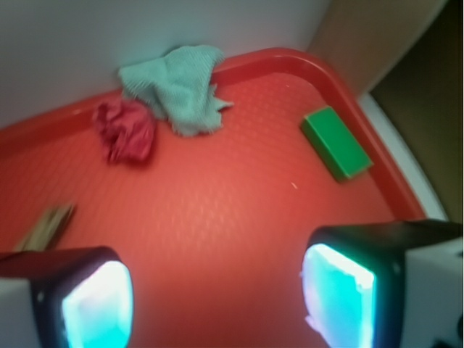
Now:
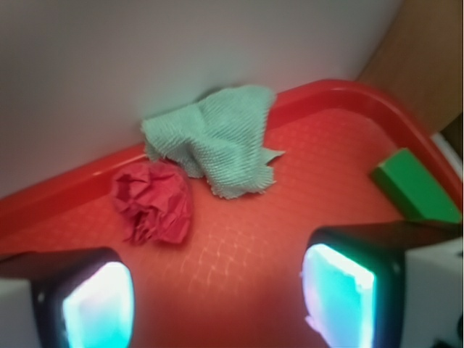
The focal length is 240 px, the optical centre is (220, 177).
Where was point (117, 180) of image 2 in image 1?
[98, 108]
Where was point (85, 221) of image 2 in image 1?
[73, 146]
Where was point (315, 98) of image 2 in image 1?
[264, 62]
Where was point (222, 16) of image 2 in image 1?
out of view
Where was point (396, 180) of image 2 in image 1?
[317, 129]
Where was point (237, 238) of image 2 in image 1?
[189, 164]
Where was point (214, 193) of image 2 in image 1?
[174, 130]
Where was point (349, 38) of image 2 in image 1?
[291, 13]
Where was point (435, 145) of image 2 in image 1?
[358, 106]
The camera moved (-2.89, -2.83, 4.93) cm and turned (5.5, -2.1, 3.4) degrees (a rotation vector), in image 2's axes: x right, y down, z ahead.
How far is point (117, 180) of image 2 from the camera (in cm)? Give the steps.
In image 1: (98, 108)
Lens distortion: small
Corrected for the turn = (98, 108) rotated by (-5.5, 2.1, -3.4) degrees = (108, 140)
Disparity in y = 140 − 180 = -40 px
Pixels from centre = 140 − 177 = -37 px
Depth = (focal length × move down − pixels from centre × move ahead) ÷ disparity = (240 × (-2.83) − (-37) × 4.93) ÷ (-40) = (-679.2 − (-182.41)) ÷ (-40) = -496.79 ÷ (-40) = 12.4 cm
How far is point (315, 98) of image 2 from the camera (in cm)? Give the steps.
In image 1: (264, 62)
Lens distortion: small
Corrected for the turn = (264, 62) rotated by (-5.5, 2.1, -3.4) degrees = (265, 86)
Disparity in x = 265 − 315 = -50 px
Pixels from centre = 265 − 220 = 45 px
Depth = (focal length × move right − pixels from centre × move ahead) ÷ disparity = (240 × (-2.89) − 45 × 4.93) ÷ (-50) = (-693.6 − 221.85) ÷ (-50) = -915.45 ÷ (-50) = 18.3 cm
